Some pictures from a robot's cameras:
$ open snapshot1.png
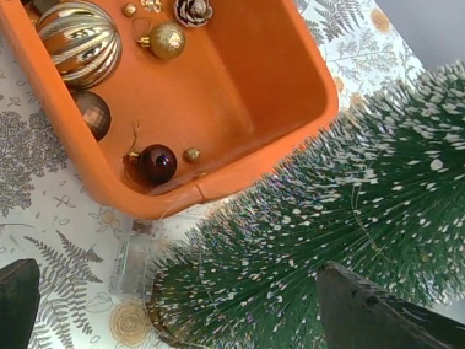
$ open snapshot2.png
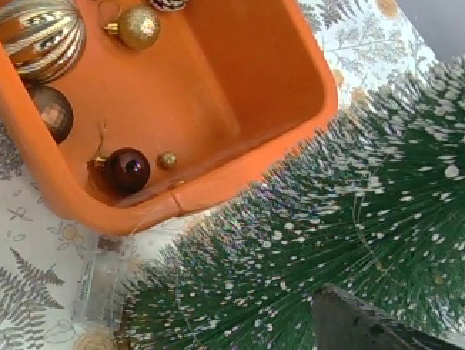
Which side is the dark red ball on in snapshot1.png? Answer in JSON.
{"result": "left"}
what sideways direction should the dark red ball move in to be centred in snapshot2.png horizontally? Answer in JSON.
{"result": "right"}
